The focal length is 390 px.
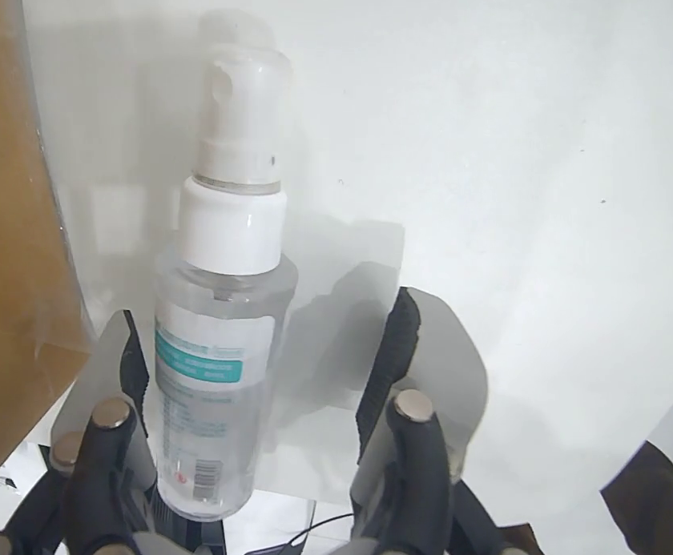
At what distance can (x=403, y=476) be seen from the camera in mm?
66

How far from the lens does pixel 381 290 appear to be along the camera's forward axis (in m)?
0.125

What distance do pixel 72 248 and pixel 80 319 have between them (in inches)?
1.06

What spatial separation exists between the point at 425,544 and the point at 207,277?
6.7 centimetres

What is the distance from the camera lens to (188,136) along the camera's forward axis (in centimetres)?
10.7

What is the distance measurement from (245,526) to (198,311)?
0.649 meters

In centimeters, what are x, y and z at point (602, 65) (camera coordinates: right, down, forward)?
(6.2, -5.0, 10.1)

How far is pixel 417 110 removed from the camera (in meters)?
0.105

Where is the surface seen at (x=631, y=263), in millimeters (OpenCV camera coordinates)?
(84, -4, 122)

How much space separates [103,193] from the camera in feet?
0.371

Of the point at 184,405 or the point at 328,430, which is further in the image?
the point at 328,430

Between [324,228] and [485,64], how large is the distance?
0.184 feet

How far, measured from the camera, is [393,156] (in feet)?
0.358

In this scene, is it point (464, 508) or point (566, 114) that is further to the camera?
point (566, 114)

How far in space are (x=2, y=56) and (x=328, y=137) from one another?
90mm

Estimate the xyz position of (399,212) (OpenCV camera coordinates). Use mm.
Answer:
(16, -18, 115)

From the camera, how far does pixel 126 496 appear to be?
6.0 centimetres

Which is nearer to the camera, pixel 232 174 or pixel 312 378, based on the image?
pixel 232 174

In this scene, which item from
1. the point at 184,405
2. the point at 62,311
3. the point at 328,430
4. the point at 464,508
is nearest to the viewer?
the point at 464,508

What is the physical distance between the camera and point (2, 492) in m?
1.070

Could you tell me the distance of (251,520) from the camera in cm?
57.9

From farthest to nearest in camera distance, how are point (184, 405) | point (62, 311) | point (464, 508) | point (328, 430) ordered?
1. point (328, 430)
2. point (62, 311)
3. point (184, 405)
4. point (464, 508)
